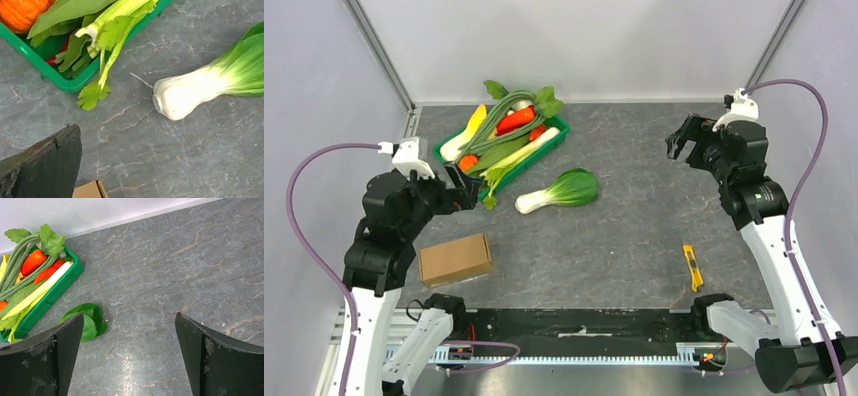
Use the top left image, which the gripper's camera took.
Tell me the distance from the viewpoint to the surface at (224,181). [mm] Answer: The camera is 464 millimeters from the surface at (224,181).
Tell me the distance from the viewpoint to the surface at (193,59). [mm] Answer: The camera is 511 millimeters from the surface at (193,59).
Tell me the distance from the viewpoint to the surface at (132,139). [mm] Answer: The camera is 462 millimeters from the surface at (132,139).
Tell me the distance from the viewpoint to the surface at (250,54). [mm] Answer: The camera is 451 millimeters from the surface at (250,54).
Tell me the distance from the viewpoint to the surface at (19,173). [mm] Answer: The camera is 101 millimeters from the surface at (19,173).
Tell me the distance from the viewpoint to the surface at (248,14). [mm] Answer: The camera is 553 millimeters from the surface at (248,14).
